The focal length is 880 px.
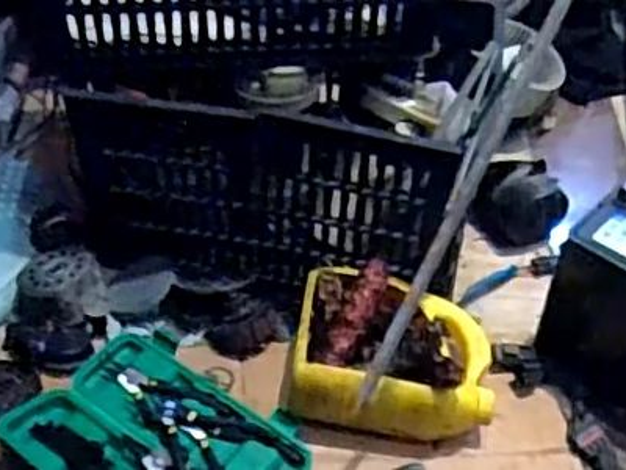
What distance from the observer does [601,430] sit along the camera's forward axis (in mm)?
998

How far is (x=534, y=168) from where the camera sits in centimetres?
124.4

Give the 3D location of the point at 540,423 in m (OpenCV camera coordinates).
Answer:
(0.261, 0.217, 1.025)

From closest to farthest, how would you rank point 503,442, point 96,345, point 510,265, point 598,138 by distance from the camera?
point 503,442 → point 96,345 → point 510,265 → point 598,138

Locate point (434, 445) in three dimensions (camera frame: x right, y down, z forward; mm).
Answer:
(137, 238, 1002)

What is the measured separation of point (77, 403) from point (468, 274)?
54.2cm

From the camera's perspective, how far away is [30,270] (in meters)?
1.12

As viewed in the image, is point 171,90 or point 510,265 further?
point 510,265

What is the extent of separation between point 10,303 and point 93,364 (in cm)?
17.2

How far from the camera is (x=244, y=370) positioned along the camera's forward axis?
3.491 feet

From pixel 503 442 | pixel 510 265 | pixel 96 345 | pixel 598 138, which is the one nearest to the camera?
pixel 503 442

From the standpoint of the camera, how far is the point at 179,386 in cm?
102.4

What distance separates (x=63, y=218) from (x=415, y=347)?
1.806 ft

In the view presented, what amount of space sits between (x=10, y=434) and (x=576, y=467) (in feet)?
2.03

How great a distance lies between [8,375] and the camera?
3.440 ft

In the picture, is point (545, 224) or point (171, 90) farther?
point (545, 224)

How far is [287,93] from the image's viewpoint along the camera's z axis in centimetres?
110.7

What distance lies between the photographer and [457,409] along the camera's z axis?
94.0cm

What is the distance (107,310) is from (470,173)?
0.53 m

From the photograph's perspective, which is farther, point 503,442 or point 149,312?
point 149,312

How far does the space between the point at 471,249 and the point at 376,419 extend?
38.2 cm

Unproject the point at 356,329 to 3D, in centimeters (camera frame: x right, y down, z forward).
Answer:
(4.7, 10.3, 96.0)

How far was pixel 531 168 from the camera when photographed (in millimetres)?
1229
